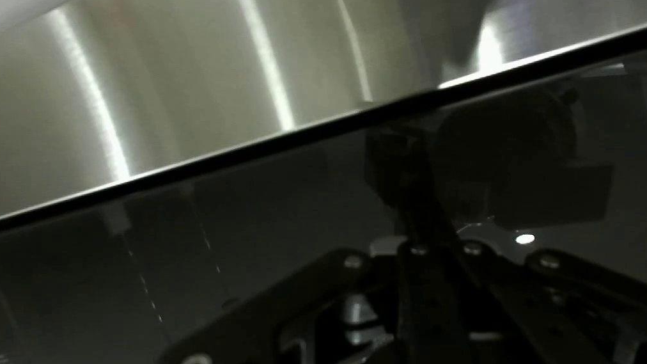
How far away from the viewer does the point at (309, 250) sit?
199 mm.
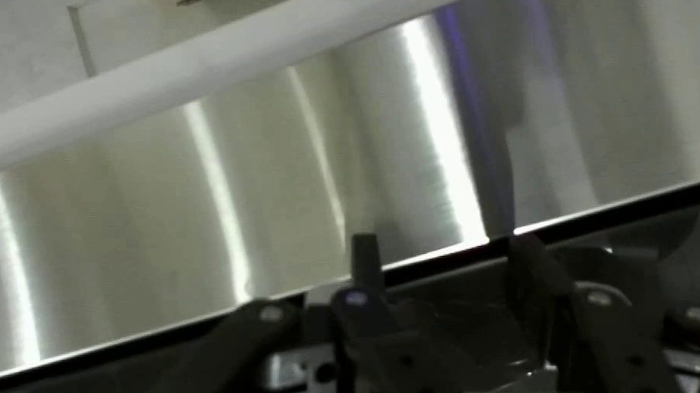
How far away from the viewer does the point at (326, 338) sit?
118 mm.
